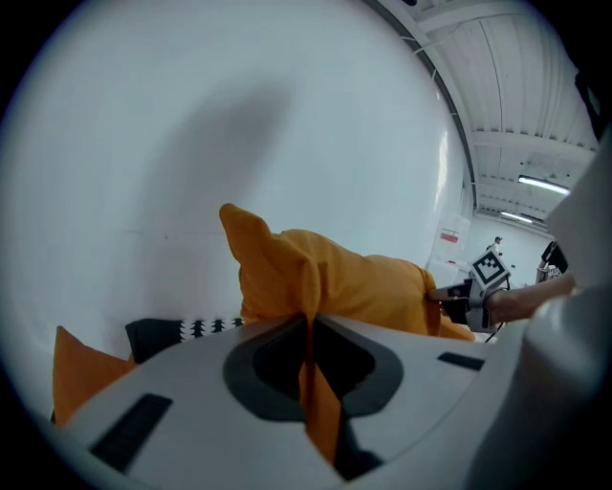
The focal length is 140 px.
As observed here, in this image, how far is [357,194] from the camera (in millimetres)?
513

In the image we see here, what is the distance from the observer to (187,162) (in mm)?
253

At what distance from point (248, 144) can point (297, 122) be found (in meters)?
0.157

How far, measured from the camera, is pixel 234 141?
287 millimetres

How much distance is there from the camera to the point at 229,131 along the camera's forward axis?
27.3cm

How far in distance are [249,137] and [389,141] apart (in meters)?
0.596

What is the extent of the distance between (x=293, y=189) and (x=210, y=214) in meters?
0.232

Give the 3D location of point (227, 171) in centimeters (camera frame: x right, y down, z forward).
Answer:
(-19.2, -18.0, 30.5)

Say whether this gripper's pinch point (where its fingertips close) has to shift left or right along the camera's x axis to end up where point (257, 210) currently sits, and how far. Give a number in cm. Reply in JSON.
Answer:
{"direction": "left", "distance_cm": 13.7}

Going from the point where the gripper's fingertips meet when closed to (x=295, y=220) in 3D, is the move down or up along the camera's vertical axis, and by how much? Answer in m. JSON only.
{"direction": "up", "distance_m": 0.129}

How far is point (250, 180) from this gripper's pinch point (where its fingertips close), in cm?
35.0

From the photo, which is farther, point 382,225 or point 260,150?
point 382,225

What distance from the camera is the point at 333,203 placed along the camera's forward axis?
0.475 m

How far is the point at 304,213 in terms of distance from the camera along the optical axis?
437mm

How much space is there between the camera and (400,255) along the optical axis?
816 mm

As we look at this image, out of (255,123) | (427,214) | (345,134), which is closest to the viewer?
(255,123)

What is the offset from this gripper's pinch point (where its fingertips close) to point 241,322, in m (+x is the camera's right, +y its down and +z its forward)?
(-0.215, 0.193, 0.300)

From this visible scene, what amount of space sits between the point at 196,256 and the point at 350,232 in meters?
0.521

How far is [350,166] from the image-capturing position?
461mm

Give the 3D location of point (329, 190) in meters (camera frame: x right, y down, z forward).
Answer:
(0.077, -0.180, 0.454)

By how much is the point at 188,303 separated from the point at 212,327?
0.102 meters

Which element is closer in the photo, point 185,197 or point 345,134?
point 185,197

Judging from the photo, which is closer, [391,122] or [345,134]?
[345,134]

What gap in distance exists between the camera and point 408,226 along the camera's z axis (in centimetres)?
77.4

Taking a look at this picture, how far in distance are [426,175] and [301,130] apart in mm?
905

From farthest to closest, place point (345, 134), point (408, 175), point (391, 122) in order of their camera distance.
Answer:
point (408, 175), point (391, 122), point (345, 134)

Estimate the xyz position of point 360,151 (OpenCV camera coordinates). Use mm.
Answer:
(205, -350, 463)
